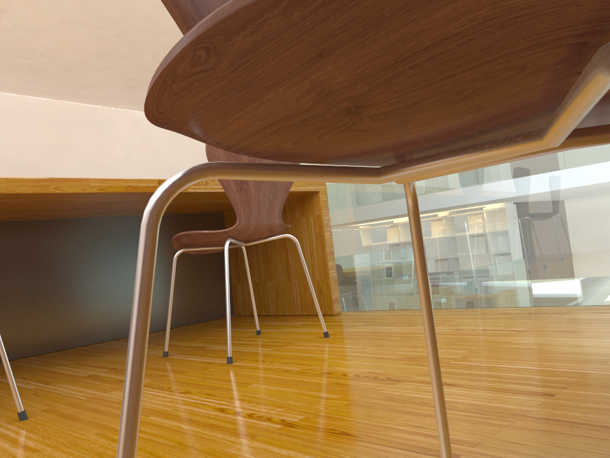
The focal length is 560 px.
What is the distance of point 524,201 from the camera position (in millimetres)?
2061

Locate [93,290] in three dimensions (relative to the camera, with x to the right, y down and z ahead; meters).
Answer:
(-0.94, 0.27, 2.50)

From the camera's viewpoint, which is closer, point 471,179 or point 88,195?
point 88,195

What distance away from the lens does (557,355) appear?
1264mm

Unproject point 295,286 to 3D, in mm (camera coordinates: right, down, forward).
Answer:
(-47, 271, 2679)

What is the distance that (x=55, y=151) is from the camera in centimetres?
799

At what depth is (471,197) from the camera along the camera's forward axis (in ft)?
7.19

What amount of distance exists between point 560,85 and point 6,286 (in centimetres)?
241

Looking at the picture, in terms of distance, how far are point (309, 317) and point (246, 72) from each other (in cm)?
235

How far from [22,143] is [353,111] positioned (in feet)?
27.7

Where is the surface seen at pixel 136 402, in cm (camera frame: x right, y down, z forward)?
(-11, 11, 35)

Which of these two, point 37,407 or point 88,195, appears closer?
point 37,407

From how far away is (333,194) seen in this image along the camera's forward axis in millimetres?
2633

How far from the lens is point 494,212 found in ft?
7.01

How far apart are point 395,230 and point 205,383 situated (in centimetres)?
127

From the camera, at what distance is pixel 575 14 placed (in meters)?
0.20

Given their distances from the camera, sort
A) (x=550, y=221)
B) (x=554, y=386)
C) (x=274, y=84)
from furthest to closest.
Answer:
(x=550, y=221) > (x=554, y=386) > (x=274, y=84)

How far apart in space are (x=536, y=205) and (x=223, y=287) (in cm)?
163

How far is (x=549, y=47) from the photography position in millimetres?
221

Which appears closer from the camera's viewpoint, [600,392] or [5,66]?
[600,392]

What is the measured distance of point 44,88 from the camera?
761 centimetres

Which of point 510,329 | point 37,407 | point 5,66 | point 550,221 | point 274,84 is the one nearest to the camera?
point 274,84

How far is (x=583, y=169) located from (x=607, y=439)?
4.53 ft
